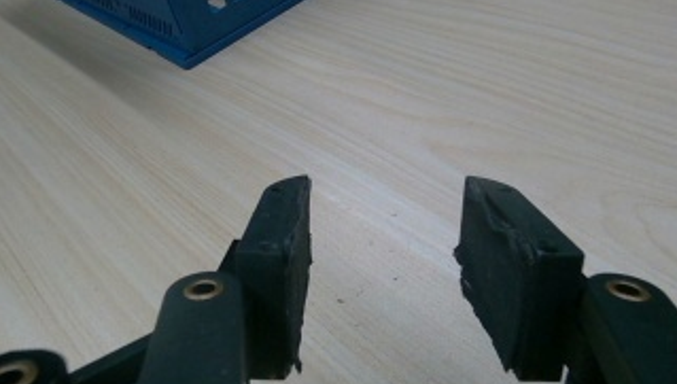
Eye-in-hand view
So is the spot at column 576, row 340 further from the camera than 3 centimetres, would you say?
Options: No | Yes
Yes
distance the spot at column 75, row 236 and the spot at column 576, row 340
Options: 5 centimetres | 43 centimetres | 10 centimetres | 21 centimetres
21 centimetres
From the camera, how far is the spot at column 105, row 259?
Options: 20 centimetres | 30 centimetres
20 centimetres
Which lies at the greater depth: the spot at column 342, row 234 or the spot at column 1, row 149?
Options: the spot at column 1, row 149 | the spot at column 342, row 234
the spot at column 1, row 149
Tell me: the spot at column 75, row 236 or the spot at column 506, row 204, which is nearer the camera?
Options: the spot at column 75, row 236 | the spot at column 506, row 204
the spot at column 506, row 204
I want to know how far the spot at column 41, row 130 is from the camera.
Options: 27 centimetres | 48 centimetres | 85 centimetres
27 centimetres
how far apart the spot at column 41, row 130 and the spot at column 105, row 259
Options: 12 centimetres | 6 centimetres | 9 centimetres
12 centimetres
